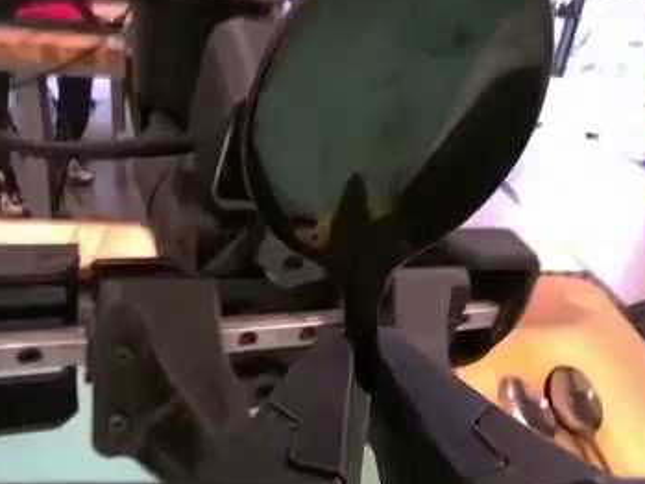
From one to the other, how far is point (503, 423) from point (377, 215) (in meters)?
0.04

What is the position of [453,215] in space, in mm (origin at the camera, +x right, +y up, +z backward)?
(23, 5, -106)

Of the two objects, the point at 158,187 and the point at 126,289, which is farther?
the point at 158,187

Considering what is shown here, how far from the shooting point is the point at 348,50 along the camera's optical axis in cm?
9.2

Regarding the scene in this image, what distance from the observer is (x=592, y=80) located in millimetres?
4221

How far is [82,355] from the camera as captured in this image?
0.516ft

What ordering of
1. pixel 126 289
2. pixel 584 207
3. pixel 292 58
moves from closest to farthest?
pixel 292 58
pixel 126 289
pixel 584 207

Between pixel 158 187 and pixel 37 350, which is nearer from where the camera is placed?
pixel 37 350

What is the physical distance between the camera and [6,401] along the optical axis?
0.16 m

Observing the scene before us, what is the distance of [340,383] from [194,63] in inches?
6.33

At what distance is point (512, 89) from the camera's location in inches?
3.93

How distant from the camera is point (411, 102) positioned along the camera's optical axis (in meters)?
0.10

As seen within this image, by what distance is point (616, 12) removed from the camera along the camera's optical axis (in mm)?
4016

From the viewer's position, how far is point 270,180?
0.316 feet

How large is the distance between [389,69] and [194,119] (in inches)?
4.38

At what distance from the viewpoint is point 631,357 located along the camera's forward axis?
0.51 m

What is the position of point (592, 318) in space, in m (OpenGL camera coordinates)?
(0.247, -0.070, -0.551)

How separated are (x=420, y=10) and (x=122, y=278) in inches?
4.09

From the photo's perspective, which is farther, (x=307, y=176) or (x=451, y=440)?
(x=307, y=176)

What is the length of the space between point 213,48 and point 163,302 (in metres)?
0.08

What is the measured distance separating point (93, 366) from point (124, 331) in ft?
0.06

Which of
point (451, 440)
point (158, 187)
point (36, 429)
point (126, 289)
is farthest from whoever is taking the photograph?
point (158, 187)

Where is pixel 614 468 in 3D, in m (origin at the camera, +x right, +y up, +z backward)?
(0.202, -0.157, -0.411)
